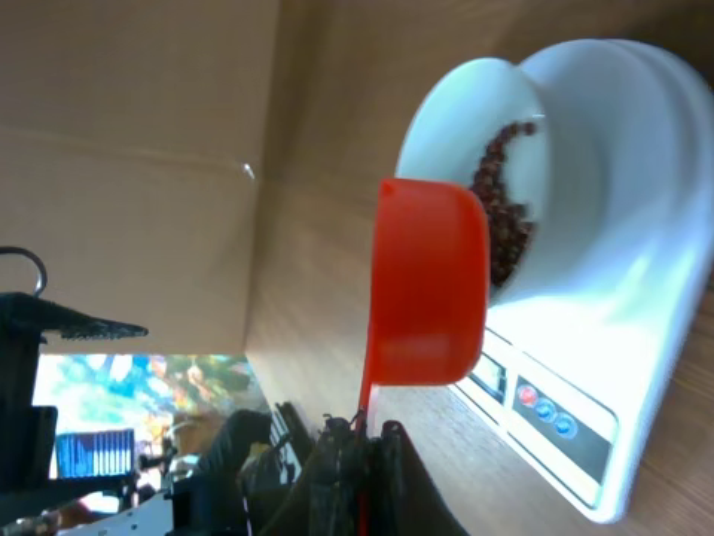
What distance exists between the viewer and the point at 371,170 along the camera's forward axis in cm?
51.3

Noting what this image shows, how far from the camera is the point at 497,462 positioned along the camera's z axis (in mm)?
314

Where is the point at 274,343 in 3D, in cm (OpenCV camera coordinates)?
(-14.1, 12.9, 83.6)

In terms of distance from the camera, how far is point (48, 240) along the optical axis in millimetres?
895

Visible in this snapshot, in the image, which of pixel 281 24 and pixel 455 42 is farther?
pixel 281 24

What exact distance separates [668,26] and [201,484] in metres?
0.549

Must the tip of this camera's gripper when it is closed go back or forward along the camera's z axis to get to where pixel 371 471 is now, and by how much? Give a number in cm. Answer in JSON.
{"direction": "back", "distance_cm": 1.8}

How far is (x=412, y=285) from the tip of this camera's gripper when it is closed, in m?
0.034

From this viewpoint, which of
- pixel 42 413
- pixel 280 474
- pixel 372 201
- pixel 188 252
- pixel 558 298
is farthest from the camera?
pixel 188 252

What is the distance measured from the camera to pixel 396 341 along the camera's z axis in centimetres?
10.6

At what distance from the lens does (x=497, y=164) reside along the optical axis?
0.262m

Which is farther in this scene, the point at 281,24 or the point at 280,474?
the point at 281,24

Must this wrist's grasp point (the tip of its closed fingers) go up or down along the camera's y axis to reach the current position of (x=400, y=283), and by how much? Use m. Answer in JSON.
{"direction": "up", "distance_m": 0.031}

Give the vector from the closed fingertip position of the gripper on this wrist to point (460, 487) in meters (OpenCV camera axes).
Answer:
(0.072, 0.125, 0.253)

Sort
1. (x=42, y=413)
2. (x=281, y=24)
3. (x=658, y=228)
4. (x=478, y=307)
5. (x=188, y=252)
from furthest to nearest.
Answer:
(x=188, y=252)
(x=281, y=24)
(x=42, y=413)
(x=658, y=228)
(x=478, y=307)

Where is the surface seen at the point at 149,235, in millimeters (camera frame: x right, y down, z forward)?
(-404, -62, 954)

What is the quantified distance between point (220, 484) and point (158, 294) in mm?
565

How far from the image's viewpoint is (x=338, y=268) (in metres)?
0.585

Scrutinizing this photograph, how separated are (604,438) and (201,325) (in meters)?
0.929

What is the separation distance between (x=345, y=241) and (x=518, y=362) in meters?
0.326

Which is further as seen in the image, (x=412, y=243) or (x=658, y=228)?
(x=658, y=228)

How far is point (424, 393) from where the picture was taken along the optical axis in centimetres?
39.9

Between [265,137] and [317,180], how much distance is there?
1.162 ft

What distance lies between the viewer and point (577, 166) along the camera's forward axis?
18.5cm

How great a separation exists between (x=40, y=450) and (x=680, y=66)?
0.419 meters

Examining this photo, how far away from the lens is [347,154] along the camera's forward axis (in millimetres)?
578

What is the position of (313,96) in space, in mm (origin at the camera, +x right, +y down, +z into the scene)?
(-64, -252, 711)
